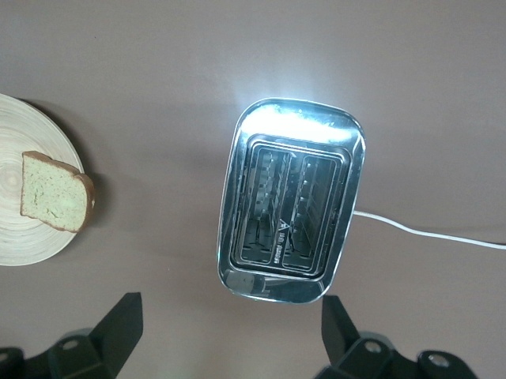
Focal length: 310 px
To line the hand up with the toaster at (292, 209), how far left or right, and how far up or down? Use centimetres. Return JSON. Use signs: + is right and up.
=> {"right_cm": 5.6, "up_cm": 1.4}
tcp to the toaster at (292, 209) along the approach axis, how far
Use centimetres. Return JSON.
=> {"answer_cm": 20.0}
